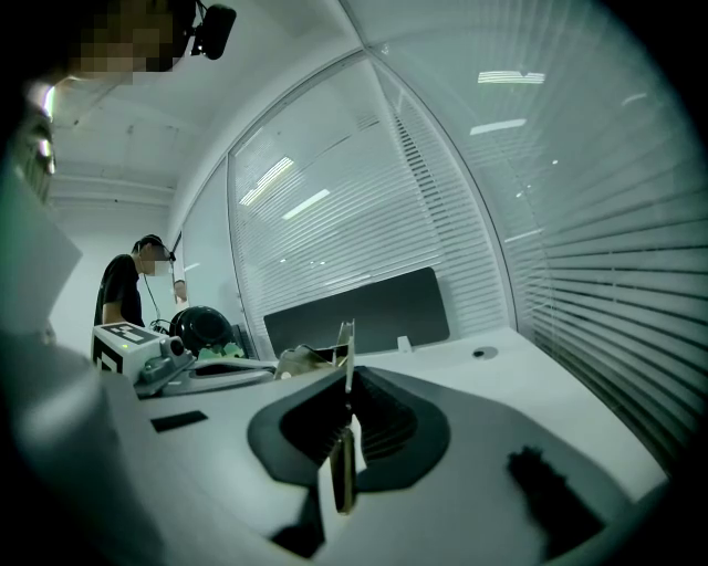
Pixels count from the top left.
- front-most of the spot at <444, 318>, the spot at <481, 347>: spot at <481, 347>
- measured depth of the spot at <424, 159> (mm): 500
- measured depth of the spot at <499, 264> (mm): 424
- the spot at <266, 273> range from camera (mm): 816
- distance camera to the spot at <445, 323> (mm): 471
